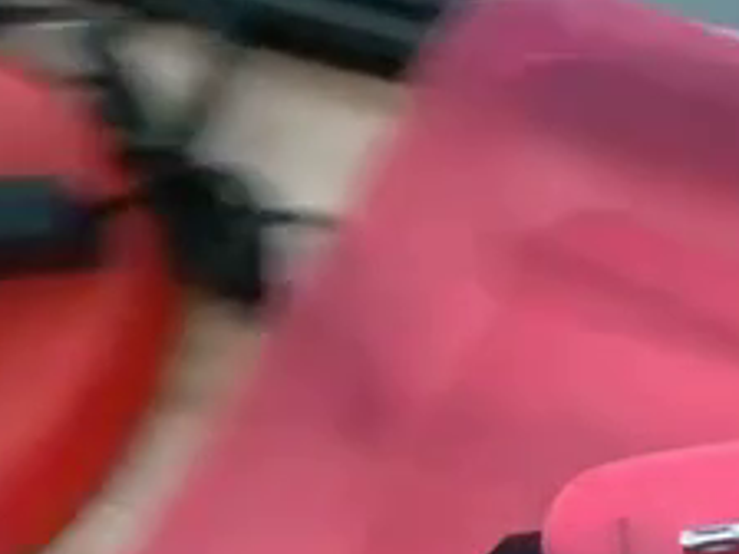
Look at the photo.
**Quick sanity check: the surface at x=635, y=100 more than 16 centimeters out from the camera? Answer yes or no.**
Yes.

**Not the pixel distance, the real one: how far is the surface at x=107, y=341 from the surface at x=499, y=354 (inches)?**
3.4 inches.

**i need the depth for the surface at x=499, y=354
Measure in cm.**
25.2 centimeters.

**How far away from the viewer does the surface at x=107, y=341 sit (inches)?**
10.0 inches.

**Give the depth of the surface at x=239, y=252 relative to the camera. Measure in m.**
0.268 meters.

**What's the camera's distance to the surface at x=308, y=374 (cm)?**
20.8 centimeters.

